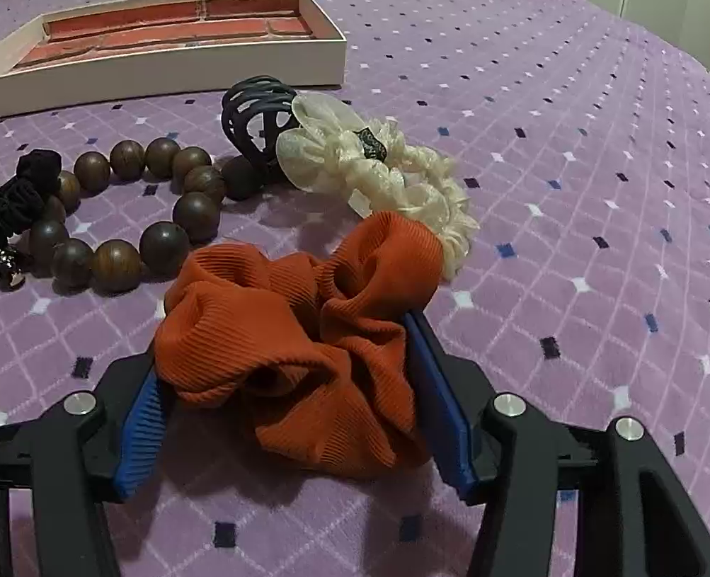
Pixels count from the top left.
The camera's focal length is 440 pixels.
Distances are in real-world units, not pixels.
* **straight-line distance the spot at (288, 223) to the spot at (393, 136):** 2.3 inches
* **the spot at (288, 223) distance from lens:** 7.2 inches
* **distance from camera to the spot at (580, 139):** 10.2 inches
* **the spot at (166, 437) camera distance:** 4.7 inches
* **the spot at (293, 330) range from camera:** 3.7 inches
